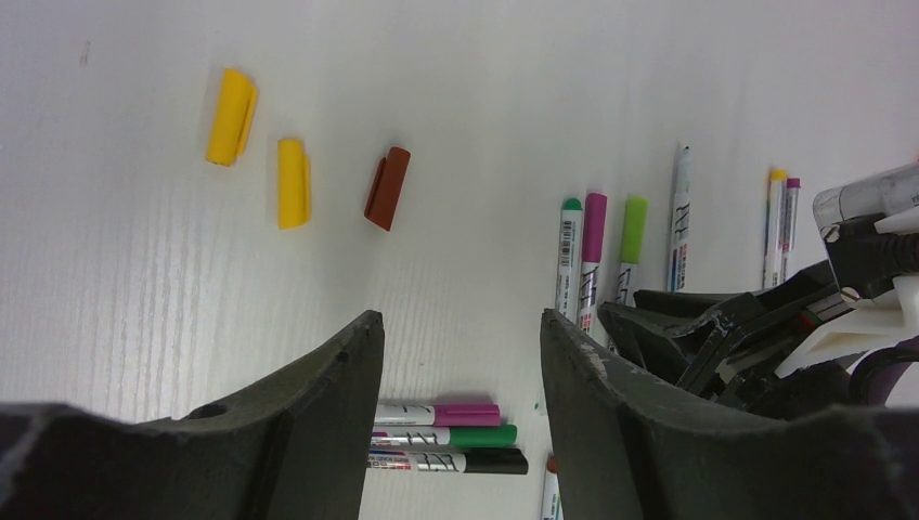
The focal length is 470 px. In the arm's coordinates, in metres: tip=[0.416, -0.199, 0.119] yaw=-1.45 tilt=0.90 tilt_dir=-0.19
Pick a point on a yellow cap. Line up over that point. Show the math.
Yellow cap: pixel (292, 156)
Spot straight below the gripper: (390, 289)
Offset right in the picture ~ -0.047 m
Offset up in the picture ~ 0.065 m
Picture right, in the arm's axes = (cos(yaw), sin(yaw)) = (cos(-1.45), sin(-1.45)) = (0.121, -0.993)
Picture up, in the arm's axes = (-sin(yaw), cos(yaw)) = (0.993, 0.121)
Move = offset right * picture right + offset up * picture up = -0.047 * (0.121, -0.993) + 0.065 * (0.993, 0.121) = (0.059, 0.055) m
Target = tip + move = (0.416, -0.199) + (0.059, 0.055) = (0.475, -0.144) m
Distance to move = sqrt(0.059**2 + 0.055**2) = 0.081 m
Already lined up (within 0.02 m)? 0.081 >= 0.02, so no
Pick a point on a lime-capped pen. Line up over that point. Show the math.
Lime-capped pen: pixel (636, 205)
Spot straight below the gripper: (390, 289)
Offset right in the picture ~ 0.155 m
Offset up in the picture ~ 0.047 m
Picture right, in the arm's axes = (cos(yaw), sin(yaw)) = (cos(-1.45), sin(-1.45)) = (0.121, -0.993)
Picture up, in the arm's axes = (-sin(yaw), cos(yaw)) = (0.993, 0.121)
Move = offset right * picture right + offset up * picture up = 0.155 * (0.121, -0.993) + 0.047 * (0.993, 0.121) = (0.065, -0.148) m
Target = tip + move = (0.416, -0.199) + (0.065, -0.148) = (0.481, -0.347) m
Distance to move = sqrt(0.065**2 + (-0.148)**2) = 0.162 m
Already lined up (within 0.02 m)? 0.162 >= 0.02, so no
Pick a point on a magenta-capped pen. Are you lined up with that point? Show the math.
Magenta-capped pen: pixel (435, 414)
Spot straight below the gripper: (390, 289)
Offset right in the picture ~ 0.022 m
Offset up in the picture ~ -0.069 m
Picture right, in the arm's axes = (cos(yaw), sin(yaw)) = (cos(-1.45), sin(-1.45)) = (0.121, -0.993)
Picture up, in the arm's axes = (-sin(yaw), cos(yaw)) = (0.993, 0.121)
Move = offset right * picture right + offset up * picture up = 0.022 * (0.121, -0.993) + (-0.069) * (0.993, 0.121) = (-0.066, -0.030) m
Target = tip + move = (0.416, -0.199) + (-0.066, -0.030) = (0.350, -0.229) m
Distance to move = sqrt((-0.066)**2 + (-0.030)**2) = 0.072 m
Lined up (within 0.02 m)? 0.072 >= 0.02, so no
